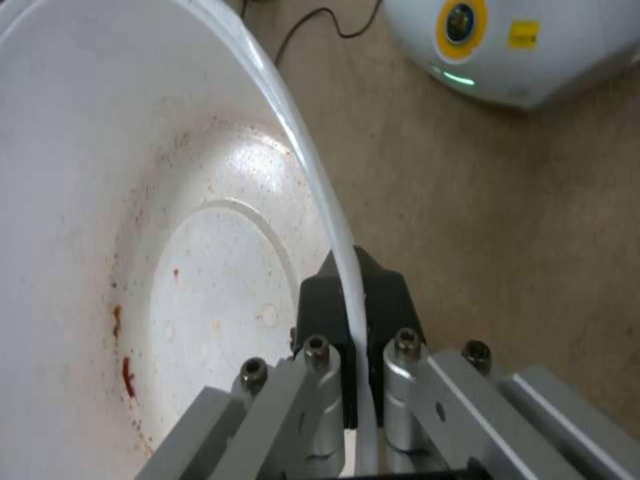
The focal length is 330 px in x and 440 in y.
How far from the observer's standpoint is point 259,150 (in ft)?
0.698

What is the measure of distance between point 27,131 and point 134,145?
0.057m

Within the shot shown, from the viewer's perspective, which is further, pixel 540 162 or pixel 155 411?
pixel 540 162

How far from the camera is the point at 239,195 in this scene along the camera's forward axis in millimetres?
223

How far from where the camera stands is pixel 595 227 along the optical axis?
2.132 feet

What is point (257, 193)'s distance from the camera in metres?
0.218

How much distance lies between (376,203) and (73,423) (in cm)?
77.8

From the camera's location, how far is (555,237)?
688 mm

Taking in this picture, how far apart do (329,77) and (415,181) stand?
0.349 m

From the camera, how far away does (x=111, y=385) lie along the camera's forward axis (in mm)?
258

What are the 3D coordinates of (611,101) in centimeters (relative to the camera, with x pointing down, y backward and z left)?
(-20.0, -61.7, -55.7)

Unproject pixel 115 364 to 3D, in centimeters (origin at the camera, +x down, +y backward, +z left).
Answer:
(7.4, -26.1, 16.4)

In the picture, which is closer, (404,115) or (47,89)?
(47,89)

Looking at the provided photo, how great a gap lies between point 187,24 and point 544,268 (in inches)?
31.07

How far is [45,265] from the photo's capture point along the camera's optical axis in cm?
22.9

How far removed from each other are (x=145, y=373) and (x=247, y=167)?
15.4cm

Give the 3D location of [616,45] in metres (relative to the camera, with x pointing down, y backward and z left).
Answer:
(-0.215, -0.475, -0.435)

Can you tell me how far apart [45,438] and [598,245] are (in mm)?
867

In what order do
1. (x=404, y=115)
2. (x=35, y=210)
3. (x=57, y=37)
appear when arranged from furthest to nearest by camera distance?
(x=404, y=115), (x=35, y=210), (x=57, y=37)

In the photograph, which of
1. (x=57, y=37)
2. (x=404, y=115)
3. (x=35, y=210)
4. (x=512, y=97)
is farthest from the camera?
(x=404, y=115)

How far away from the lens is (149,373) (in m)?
0.259

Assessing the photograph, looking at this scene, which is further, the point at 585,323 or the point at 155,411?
the point at 585,323

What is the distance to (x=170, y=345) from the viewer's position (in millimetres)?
252
